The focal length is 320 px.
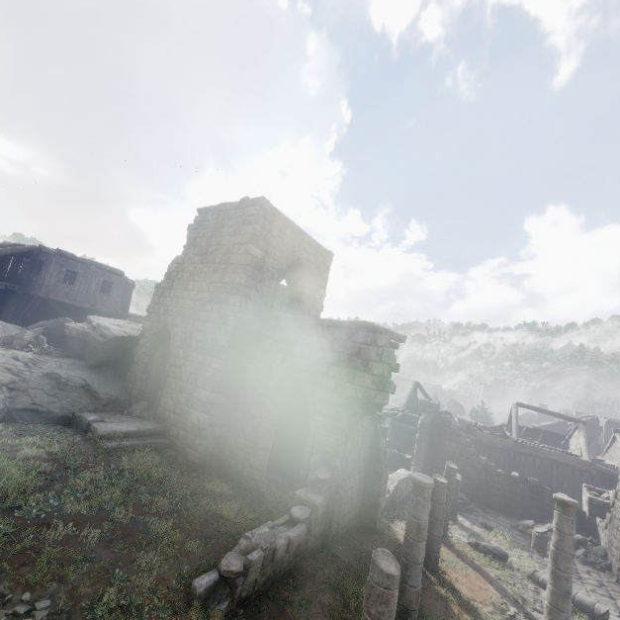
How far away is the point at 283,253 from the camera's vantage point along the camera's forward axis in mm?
14134

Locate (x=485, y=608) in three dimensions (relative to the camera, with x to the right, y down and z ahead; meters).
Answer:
(5.29, 9.03, 9.57)

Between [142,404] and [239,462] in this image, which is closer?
[239,462]

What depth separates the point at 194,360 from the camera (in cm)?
1256

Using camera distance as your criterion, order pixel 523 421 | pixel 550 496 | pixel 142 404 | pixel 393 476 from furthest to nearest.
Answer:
pixel 523 421 > pixel 550 496 > pixel 393 476 > pixel 142 404

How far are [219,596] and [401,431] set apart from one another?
26239 mm

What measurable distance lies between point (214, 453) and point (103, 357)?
23.7ft

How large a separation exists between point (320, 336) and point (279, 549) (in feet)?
19.8

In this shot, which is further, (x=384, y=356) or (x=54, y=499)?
(x=384, y=356)

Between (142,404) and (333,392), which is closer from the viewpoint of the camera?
(333,392)

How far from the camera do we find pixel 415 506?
27.1 feet

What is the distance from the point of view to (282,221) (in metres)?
13.9

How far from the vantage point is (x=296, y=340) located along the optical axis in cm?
1152

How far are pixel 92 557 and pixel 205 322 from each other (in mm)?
7984

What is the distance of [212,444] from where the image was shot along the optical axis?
11.6 meters

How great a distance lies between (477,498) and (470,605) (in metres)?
13.7

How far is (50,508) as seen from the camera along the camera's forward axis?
6.65 m

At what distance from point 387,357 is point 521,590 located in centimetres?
1021

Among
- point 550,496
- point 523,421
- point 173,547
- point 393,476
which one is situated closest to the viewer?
point 173,547

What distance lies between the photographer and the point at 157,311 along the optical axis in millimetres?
14852

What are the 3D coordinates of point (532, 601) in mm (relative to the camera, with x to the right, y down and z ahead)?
(7624, 10005, 10851)

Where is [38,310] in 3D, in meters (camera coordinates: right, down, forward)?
(-18.29, 0.00, 21.23)

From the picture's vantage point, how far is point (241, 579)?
6.14 metres
